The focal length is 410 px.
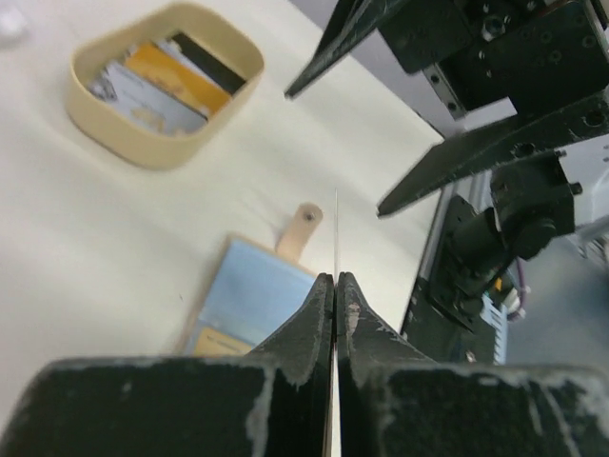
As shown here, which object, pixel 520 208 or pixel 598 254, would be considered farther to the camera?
pixel 598 254

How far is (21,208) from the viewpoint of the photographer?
27.1cm

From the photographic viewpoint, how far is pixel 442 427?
29 millimetres

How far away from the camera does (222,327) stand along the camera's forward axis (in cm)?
28.4

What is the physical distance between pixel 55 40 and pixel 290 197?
0.231 metres

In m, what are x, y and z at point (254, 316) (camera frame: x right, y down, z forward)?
(-0.035, 0.063, 0.300)

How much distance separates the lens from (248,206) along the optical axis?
0.364m

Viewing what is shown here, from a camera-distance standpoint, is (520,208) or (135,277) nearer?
(135,277)

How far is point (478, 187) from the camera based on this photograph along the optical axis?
599 mm

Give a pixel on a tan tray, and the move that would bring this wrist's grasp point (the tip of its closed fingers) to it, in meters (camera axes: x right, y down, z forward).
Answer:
(122, 143), offset (-0.141, -0.080, 0.158)

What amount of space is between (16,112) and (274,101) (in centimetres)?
23.8

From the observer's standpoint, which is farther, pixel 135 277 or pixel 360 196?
pixel 360 196

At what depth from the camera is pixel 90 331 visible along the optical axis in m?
0.253

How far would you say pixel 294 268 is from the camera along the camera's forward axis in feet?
1.121

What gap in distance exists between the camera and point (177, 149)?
315 millimetres

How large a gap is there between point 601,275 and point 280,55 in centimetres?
63.8

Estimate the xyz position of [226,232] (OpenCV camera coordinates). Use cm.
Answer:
(-6.1, 0.4, 33.8)

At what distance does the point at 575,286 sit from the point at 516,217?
0.322m
